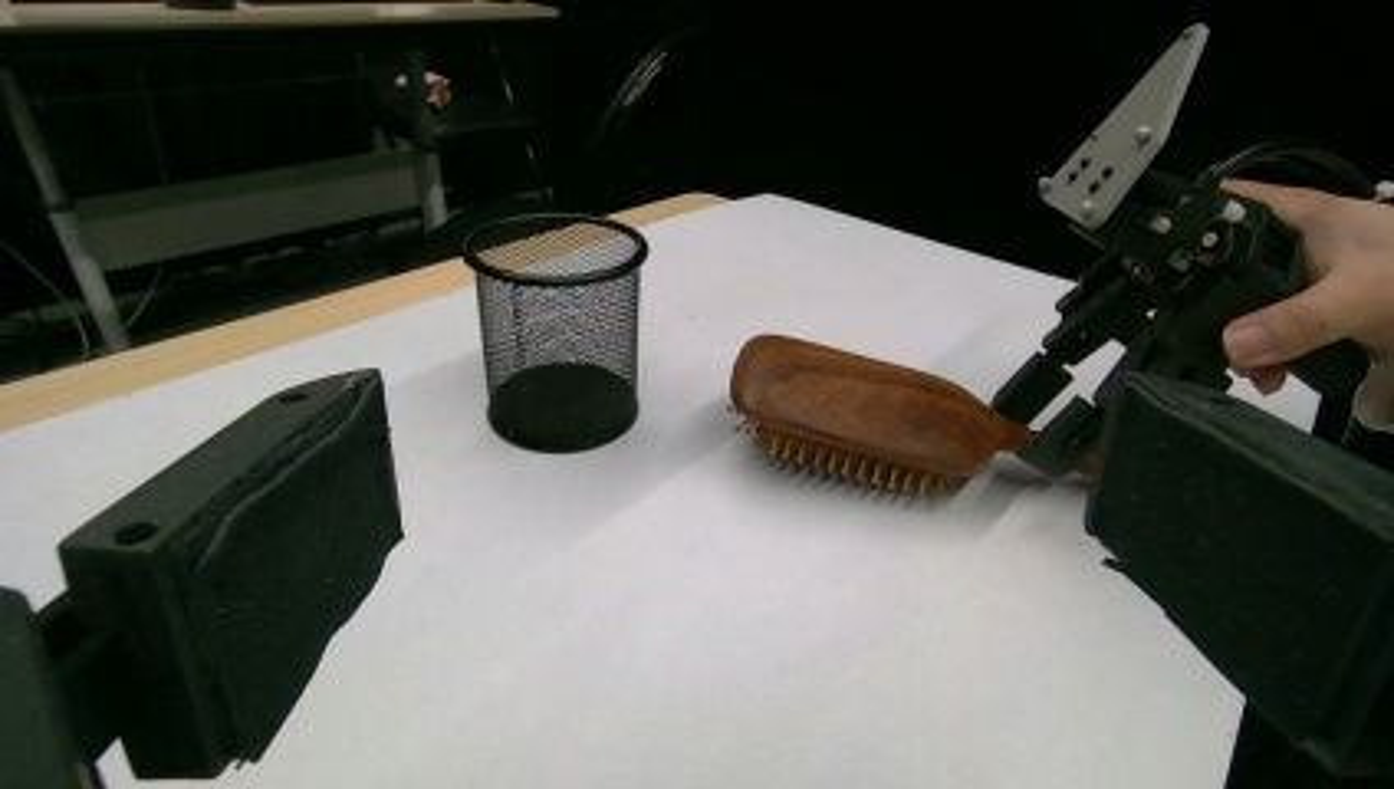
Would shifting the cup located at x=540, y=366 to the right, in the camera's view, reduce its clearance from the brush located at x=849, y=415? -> yes
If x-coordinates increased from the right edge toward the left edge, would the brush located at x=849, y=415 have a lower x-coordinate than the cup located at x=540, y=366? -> yes
